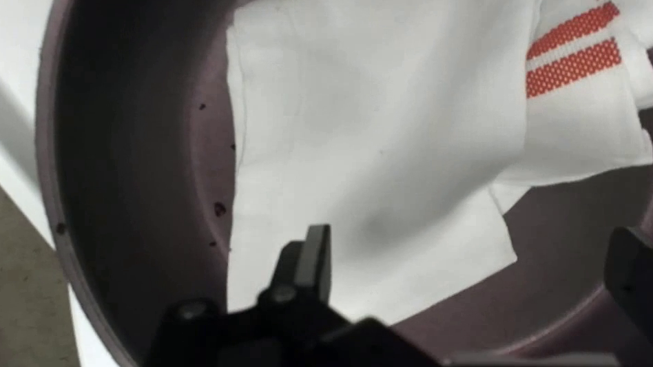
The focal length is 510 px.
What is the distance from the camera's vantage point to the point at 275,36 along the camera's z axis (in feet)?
0.715

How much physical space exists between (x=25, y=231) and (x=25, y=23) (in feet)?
3.295

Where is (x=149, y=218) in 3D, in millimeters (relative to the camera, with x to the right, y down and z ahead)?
(-83, 17, 248)

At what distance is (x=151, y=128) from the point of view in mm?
247

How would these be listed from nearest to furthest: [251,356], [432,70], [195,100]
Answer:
1. [251,356]
2. [432,70]
3. [195,100]

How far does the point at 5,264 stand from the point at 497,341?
1.181 metres

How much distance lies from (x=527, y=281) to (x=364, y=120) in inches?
4.67

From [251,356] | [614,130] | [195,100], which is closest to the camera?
[251,356]

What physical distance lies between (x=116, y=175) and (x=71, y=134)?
27 mm

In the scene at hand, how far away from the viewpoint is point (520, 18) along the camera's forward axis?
180 millimetres

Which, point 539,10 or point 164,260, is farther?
point 164,260

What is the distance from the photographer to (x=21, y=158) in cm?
25.2

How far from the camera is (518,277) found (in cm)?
25.1

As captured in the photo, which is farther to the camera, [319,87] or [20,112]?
[20,112]

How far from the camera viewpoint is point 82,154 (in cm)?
22.2

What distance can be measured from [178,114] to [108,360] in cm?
14.2

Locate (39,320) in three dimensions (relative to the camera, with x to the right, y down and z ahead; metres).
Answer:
(-0.621, 0.300, 1.161)

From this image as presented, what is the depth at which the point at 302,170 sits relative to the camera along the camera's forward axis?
23.2 centimetres

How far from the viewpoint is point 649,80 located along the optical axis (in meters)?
0.177

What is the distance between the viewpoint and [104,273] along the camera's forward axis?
0.227 meters

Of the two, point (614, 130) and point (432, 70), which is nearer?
point (614, 130)

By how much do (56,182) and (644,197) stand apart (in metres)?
0.267

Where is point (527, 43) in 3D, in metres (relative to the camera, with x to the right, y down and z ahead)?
(0.072, -0.050, 0.176)
